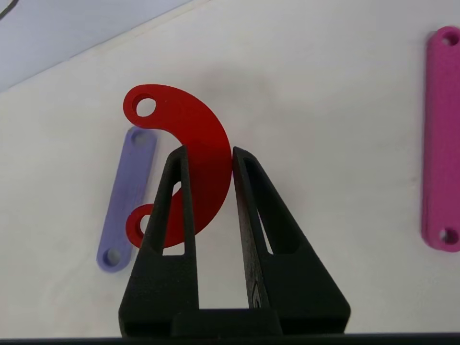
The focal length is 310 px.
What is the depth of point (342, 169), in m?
0.178
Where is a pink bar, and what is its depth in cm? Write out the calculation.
Location: (444, 182)
Endpoints: (444, 27), (444, 250)
Size in the image = 250 - 27 = 223 px
True size: about 12.9 cm
Depth = focal length * true size / size in the image = 310 * 12.9 / 223 = 17.9 cm
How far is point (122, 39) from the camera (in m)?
0.213
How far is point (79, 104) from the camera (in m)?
0.206
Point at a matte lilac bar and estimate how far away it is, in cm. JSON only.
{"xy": [135, 158], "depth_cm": 18.7}
